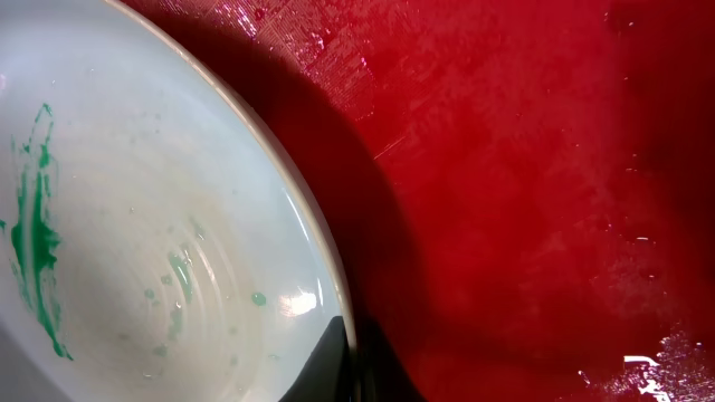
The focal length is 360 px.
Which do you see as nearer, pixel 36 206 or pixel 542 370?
pixel 542 370

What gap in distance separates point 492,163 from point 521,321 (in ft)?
0.129

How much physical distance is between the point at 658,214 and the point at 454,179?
40 millimetres

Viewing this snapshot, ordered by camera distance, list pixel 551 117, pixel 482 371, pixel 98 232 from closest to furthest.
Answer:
pixel 551 117 → pixel 482 371 → pixel 98 232

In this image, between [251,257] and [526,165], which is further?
[251,257]

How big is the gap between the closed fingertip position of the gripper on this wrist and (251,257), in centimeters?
3.5

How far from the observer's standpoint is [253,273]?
0.342ft

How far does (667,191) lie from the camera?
0.070 m

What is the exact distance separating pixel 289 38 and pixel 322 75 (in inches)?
0.45

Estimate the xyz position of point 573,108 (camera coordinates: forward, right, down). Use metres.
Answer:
(0.071, 0.043, -0.018)

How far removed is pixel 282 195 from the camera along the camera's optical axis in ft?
0.307

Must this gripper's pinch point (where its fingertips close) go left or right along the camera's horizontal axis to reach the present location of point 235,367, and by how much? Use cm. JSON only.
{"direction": "left", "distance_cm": 3.9}

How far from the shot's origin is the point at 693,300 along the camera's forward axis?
0.074 meters

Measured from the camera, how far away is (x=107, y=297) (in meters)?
0.129

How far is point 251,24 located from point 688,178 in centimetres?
9.7

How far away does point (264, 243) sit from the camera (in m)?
0.100

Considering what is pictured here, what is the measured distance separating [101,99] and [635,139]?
134mm

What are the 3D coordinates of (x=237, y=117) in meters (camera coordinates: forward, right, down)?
(0.090, -0.029, -0.020)

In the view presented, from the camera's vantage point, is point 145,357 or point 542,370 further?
point 145,357

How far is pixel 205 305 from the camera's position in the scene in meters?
0.114

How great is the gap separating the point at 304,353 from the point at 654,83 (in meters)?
0.104

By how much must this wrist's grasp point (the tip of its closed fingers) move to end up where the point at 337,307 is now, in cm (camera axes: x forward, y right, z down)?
(0.2, -0.4, -0.6)

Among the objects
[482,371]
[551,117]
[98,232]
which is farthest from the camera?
[98,232]

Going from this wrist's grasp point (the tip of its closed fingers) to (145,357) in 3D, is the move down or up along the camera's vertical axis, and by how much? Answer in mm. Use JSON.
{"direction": "down", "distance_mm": 23}

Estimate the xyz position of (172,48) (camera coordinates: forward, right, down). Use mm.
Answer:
(91, -46, -38)

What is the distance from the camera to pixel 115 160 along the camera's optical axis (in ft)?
0.357

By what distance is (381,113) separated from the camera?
0.268 feet
